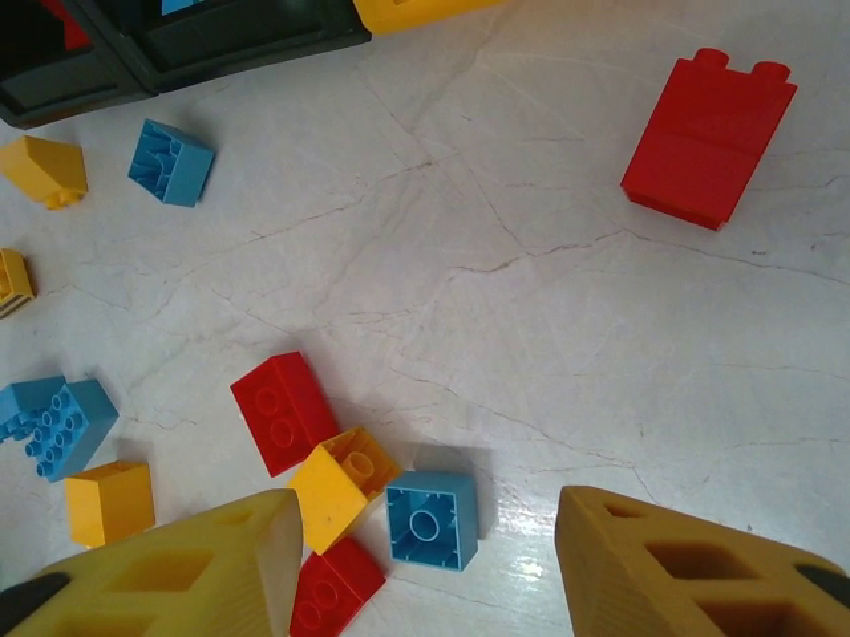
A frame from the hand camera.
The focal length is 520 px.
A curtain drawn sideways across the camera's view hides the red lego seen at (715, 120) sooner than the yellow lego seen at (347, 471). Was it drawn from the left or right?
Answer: right
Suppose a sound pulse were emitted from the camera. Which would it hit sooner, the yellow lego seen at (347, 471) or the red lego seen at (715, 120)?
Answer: the red lego
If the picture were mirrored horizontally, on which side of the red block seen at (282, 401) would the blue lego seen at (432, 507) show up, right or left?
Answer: left
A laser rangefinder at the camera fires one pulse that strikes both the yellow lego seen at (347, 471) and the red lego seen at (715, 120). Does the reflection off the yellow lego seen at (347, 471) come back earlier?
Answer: no
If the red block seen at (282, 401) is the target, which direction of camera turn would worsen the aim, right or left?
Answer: right
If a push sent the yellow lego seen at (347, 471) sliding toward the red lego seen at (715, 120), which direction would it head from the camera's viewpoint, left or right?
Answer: right
